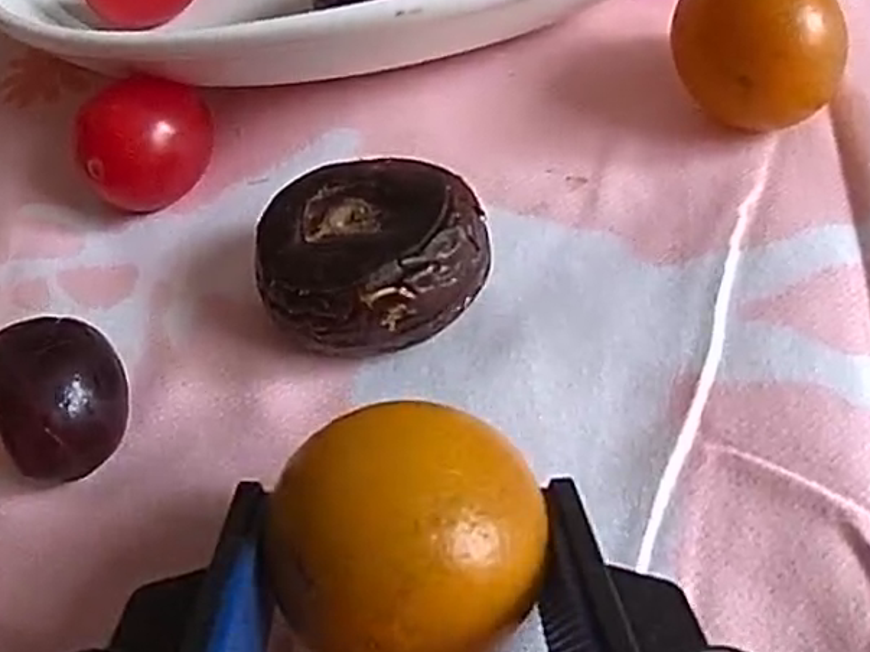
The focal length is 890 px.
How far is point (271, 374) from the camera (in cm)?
16.1
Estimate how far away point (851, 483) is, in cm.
12.1
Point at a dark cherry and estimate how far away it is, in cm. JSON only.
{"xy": [52, 397], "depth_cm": 14.3}
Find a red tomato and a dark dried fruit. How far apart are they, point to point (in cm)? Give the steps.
Red tomato: pixel (143, 143), depth ≈ 18.3 cm
Dark dried fruit: pixel (372, 253), depth ≈ 14.7 cm
Offset in the image plane ≈ 5.7 cm
Depth offset = 18.3 − 14.7 = 3.6 cm
Total distance = √(offset in the image plane² + depth offset²) = √(5.7² + 3.6²) = 6.7 cm
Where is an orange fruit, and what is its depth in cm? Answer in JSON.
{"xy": [409, 538], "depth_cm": 9.9}
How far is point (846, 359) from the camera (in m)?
0.135
